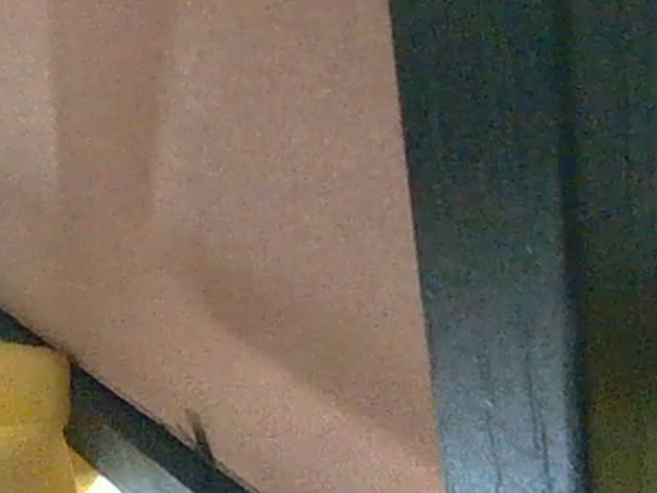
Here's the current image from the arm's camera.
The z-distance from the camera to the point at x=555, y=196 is 63 mm.
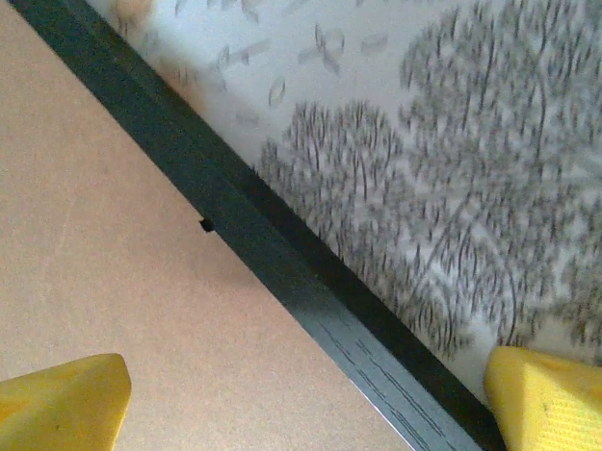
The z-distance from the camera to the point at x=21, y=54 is 153 mm.
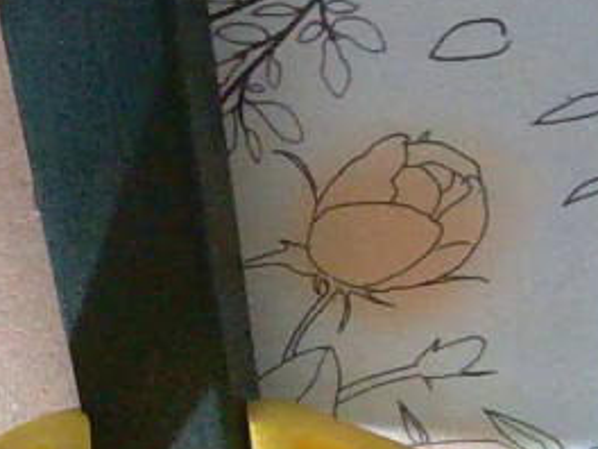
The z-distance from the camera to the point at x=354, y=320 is 98 mm.
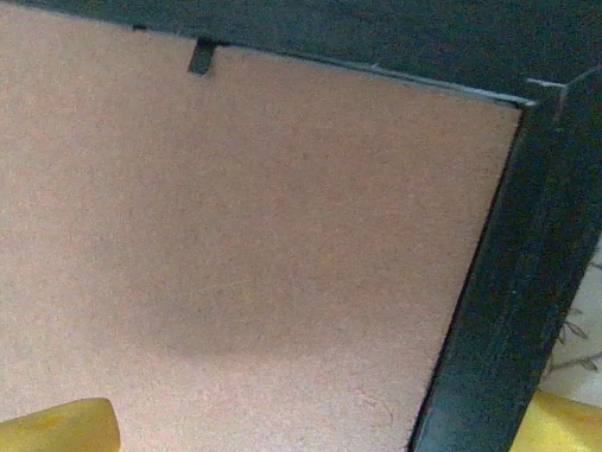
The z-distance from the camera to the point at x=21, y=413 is 144 mm.
